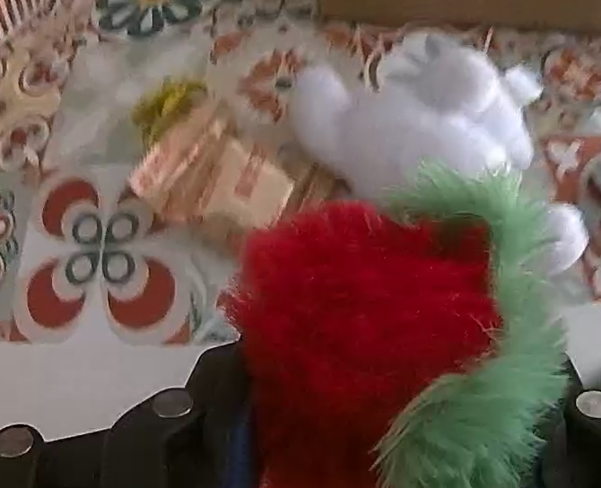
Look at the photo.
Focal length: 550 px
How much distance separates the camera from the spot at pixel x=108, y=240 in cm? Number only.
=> 26.4
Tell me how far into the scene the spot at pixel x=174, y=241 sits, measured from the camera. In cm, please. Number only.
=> 26.2
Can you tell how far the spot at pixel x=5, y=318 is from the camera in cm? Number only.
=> 24.5
